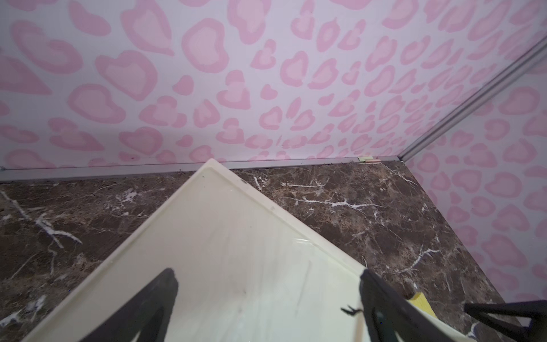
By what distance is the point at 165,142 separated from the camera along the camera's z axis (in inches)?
15.63

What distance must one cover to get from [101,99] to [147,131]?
0.082m

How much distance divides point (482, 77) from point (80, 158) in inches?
39.16

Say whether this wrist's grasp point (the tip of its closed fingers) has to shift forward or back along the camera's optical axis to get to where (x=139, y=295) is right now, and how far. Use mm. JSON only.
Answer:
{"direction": "back", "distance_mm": 21}

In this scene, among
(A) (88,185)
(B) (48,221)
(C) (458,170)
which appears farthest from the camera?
(C) (458,170)

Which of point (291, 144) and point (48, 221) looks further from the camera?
point (291, 144)

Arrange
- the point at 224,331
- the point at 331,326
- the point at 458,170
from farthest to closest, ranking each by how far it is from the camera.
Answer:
the point at 458,170 → the point at 331,326 → the point at 224,331

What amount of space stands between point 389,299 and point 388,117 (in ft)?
2.002

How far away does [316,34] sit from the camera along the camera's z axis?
12.51 inches

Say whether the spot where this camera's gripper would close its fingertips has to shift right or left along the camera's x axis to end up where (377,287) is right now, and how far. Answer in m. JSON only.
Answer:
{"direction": "right", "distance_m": 0.047}

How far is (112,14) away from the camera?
9.02 inches

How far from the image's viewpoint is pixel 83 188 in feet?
1.142

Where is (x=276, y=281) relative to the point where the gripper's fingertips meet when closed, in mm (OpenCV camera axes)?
(7, 37, 65)

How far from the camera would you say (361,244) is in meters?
0.478

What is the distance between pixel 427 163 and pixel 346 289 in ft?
2.579

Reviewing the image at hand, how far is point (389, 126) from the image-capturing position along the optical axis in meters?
0.599

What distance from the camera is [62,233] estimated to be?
1.002 feet

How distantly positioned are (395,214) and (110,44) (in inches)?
28.72

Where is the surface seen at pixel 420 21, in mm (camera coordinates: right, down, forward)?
(284, -258, 354)

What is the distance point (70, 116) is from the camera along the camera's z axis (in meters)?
0.304

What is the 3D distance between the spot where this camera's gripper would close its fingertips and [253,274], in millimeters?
70

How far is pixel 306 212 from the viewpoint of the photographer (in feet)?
1.563

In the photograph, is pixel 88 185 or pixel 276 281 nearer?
pixel 276 281

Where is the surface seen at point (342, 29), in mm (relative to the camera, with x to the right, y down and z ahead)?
(127, -224, 325)

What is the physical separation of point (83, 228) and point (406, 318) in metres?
0.437

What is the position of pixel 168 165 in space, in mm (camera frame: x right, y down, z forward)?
(-222, -10, 429)

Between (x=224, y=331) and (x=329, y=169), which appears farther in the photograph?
(x=329, y=169)
